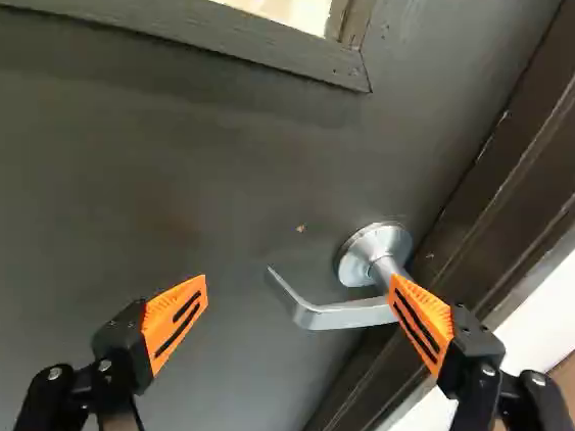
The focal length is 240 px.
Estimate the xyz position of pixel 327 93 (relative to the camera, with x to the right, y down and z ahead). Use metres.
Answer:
(0.025, -0.077, 0.155)

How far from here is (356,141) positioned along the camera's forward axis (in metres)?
0.178

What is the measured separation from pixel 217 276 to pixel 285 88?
0.152 meters

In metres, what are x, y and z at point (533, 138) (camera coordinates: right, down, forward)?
(0.190, -0.059, 0.182)

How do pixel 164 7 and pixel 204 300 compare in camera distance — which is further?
pixel 204 300

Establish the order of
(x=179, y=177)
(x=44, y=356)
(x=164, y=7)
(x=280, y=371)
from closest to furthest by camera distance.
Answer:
(x=164, y=7) < (x=179, y=177) < (x=44, y=356) < (x=280, y=371)

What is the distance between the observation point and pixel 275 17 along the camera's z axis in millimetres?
136

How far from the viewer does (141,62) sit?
0.122 metres

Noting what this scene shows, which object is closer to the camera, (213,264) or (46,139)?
(46,139)

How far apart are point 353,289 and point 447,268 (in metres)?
0.098

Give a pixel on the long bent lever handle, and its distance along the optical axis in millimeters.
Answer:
[340,314], 175 millimeters

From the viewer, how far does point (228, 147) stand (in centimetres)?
15.5

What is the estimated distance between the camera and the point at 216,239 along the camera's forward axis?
186 mm

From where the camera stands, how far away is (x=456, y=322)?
0.389 feet

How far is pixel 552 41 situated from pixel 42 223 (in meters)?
0.369

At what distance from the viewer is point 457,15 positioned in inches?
5.99

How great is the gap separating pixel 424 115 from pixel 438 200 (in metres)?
0.093

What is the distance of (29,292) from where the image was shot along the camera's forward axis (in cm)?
16.5
